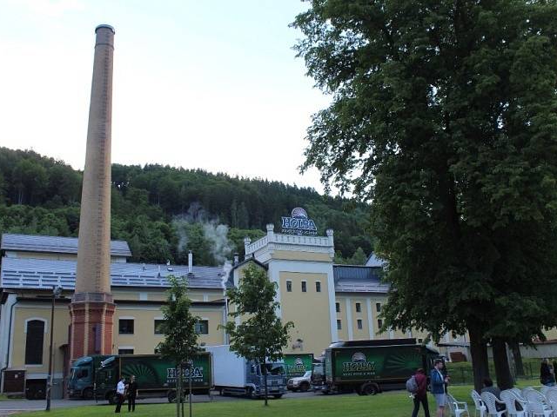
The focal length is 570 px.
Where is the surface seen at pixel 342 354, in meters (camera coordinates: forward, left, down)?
(36.35, -4.08, 9.37)

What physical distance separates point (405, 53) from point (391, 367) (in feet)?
77.0

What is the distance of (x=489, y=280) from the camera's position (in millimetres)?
18995

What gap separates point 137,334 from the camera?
167 feet

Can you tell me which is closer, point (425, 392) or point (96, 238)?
point (425, 392)

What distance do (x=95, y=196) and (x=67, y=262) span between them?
23.6 m

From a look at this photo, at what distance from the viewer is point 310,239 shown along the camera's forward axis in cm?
5972

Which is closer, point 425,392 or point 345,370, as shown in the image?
point 425,392

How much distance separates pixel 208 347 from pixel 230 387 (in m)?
3.52

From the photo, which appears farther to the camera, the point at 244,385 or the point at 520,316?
the point at 244,385

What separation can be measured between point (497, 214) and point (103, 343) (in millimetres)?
34253

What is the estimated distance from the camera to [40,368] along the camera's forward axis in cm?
4597

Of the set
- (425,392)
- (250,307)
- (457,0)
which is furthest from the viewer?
(250,307)

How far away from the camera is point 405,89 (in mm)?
18113

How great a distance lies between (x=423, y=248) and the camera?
822 inches

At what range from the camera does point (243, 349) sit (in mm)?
29512

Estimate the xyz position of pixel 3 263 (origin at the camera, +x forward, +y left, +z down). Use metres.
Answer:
(61.66, 30.27, 6.07)

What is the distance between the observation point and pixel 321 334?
57428mm

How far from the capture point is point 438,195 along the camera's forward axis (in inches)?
785

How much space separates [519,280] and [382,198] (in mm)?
5566

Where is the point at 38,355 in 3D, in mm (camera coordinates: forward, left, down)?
(46368, 19785, 12174)

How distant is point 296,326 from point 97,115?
2729 centimetres

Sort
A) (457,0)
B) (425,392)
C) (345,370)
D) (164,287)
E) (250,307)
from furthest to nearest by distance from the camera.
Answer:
(164,287) > (345,370) > (250,307) > (457,0) > (425,392)
